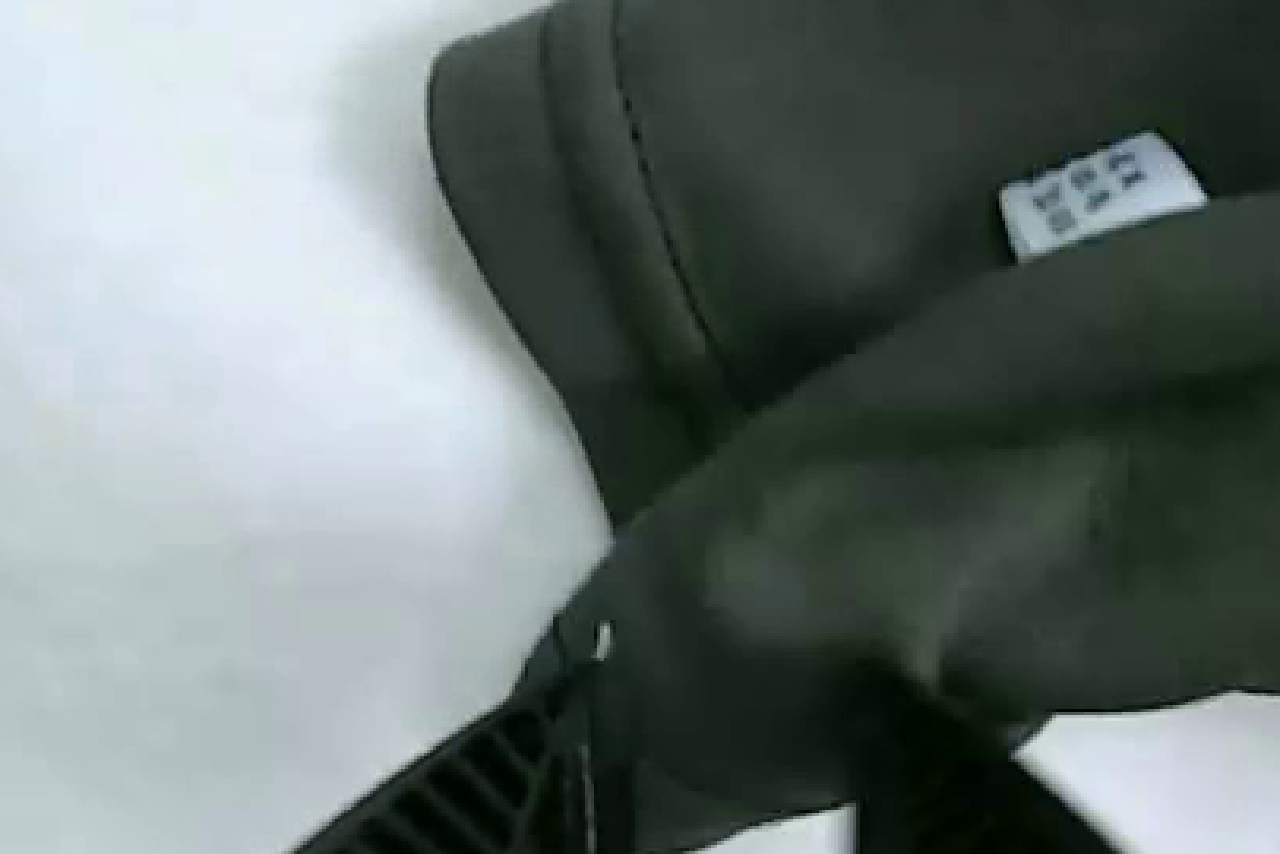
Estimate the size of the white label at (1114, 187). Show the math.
True span ≈ 1.7 cm
Edges: (1007, 221), (1185, 165)
Span in pixels = √((1185 - 1007)² + (221 - 165)²) = 187 px
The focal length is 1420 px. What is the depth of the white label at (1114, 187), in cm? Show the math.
Distance = focal length · true span / span in pixels = 1420 · 1.7 / 187 = 12.9 cm
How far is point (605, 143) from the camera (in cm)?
13.3
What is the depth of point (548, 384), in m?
0.151
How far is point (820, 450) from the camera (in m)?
0.133
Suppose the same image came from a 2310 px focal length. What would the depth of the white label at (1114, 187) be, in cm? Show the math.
Distance = focal length · true span / span in pixels = 2310 · 1.7 / 187 = 21.0 cm
